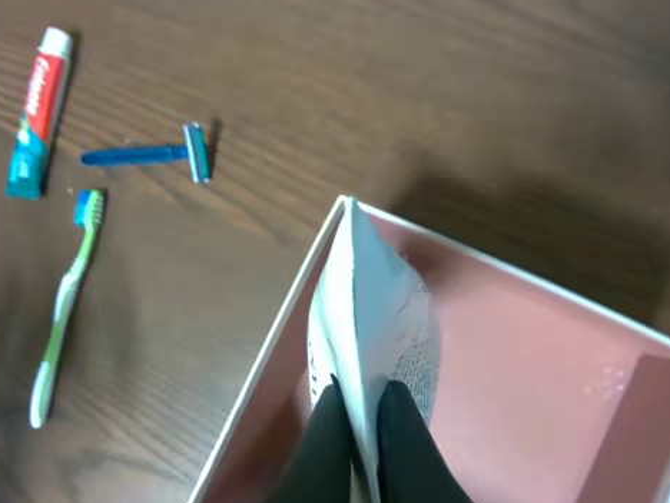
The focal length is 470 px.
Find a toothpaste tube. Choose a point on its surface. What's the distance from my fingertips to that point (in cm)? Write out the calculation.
Where the fingertips would meet: at (365, 420), depth ≈ 9.5 cm
Toothpaste tube: at (50, 65), depth ≈ 38.3 cm
Ahead = object depth - fingertip depth = 38.3 - 9.5 = 28.8 cm
Right of the fingertips ≈ -26.3 cm
Down from the fingertips ≈ -18.9 cm
Distance = sqrt(ahead^2 + right^2 + down^2) = sqrt(28.8^2 + (-26.3)^2 + (-18.9)^2) = 43.3 cm
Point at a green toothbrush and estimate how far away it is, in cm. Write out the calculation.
Position in the image: (92, 199)
Edge pixels: (38, 427), (94, 190)
Size in the image = sqrt((94 - 38)^2 + (427 - 190)^2) = 244 px
True size ≈ 18.5 cm
Depth = focal length * true size / size in the image = 470 * 18.5 / 244 = 35.6 cm
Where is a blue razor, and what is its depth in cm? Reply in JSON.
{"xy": [108, 158], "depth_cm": 37.4}
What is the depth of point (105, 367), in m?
0.351
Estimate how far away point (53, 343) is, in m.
0.355
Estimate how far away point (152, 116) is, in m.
0.378
